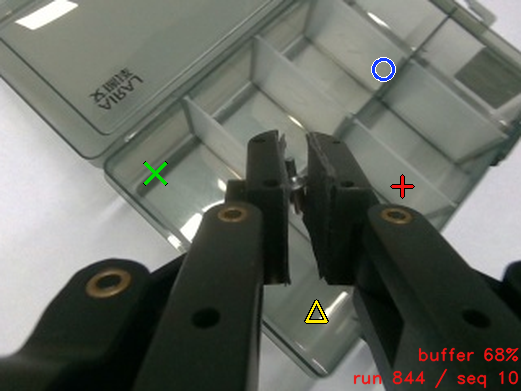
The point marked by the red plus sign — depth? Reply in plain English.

About 17.9 centimeters from the camera.

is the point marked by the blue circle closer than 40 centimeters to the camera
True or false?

true

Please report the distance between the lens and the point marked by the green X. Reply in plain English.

Looks like 19.6 centimeters.

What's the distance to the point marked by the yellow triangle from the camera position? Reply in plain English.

Somewhere near 18.4 centimeters.

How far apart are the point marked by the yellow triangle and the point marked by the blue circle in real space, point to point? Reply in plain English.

roughly 14.0 centimeters

